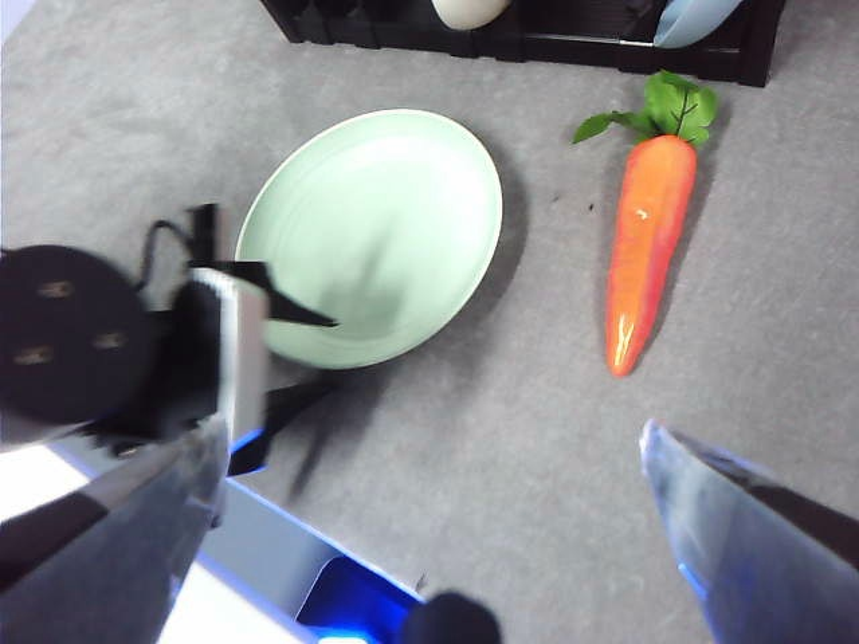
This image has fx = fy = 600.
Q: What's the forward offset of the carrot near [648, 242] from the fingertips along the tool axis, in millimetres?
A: 212 mm
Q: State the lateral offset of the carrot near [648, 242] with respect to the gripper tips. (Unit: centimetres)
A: 11.6 cm right
